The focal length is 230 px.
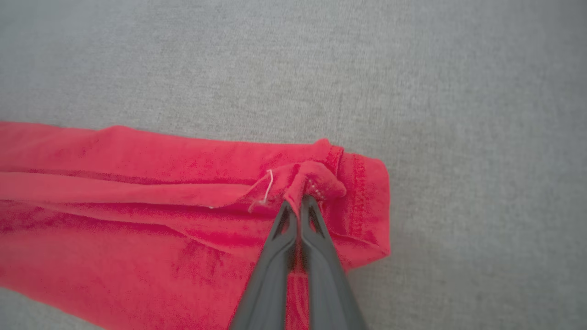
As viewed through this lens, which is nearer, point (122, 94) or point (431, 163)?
point (431, 163)

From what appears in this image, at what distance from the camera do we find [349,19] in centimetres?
18.1

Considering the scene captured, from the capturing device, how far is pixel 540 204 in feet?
0.382

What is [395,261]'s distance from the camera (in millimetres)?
117

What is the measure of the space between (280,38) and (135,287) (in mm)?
197

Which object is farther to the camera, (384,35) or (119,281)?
(384,35)

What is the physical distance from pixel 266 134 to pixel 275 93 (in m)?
0.032

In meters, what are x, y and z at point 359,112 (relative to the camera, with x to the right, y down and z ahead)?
(0.043, -0.034, 0.147)

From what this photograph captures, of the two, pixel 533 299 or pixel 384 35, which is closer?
pixel 533 299

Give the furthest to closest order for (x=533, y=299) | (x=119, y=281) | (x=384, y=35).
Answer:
(x=384, y=35), (x=119, y=281), (x=533, y=299)

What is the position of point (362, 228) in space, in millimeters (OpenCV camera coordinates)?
(35, 33, 116)

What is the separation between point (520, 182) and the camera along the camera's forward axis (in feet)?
0.398

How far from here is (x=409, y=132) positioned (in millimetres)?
139

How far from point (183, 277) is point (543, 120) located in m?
0.235

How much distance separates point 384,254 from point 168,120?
0.537 feet

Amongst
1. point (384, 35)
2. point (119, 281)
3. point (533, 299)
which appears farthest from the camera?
point (384, 35)

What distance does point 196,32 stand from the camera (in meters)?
0.195

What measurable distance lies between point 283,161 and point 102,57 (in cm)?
20.7

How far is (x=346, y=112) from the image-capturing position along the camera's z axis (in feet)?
0.486

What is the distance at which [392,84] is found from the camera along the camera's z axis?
0.501 feet

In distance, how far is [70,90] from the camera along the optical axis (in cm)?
19.1

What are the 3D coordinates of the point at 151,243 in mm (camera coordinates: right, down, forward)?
(-85, 48, 135)

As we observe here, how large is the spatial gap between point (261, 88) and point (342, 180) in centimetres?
8.9
